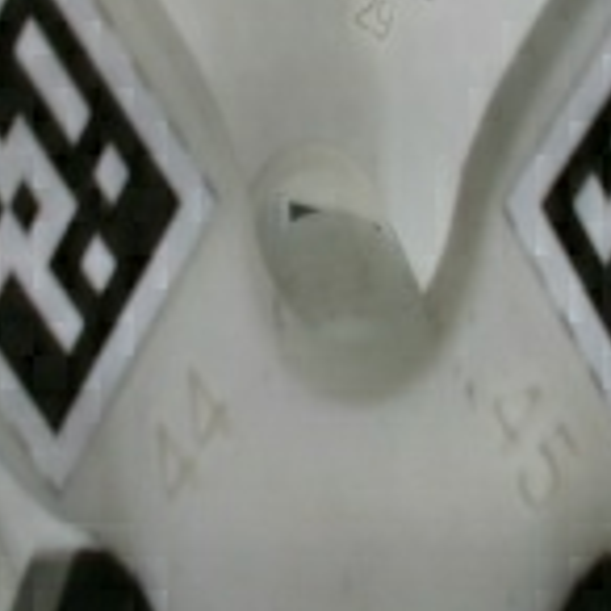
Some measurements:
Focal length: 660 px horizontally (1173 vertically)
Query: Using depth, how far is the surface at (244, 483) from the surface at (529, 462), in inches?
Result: approx. 1.0 in
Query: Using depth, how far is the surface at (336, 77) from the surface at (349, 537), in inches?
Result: approx. 4.7 in
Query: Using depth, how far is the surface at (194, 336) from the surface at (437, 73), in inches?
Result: approx. 5.0 in
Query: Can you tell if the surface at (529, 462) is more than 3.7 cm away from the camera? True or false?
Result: true
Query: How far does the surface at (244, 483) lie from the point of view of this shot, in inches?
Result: approx. 2.5 in
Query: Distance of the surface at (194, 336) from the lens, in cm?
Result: approx. 5.9 cm
